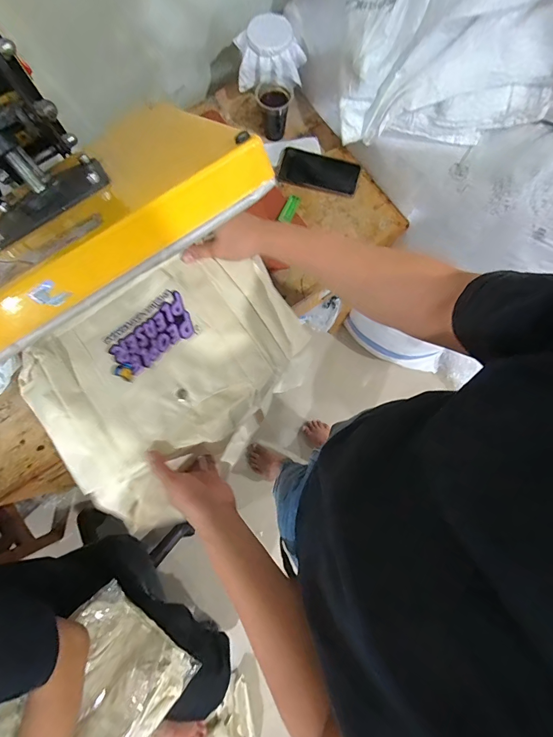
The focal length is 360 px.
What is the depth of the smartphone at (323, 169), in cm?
75.3
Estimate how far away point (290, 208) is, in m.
0.730
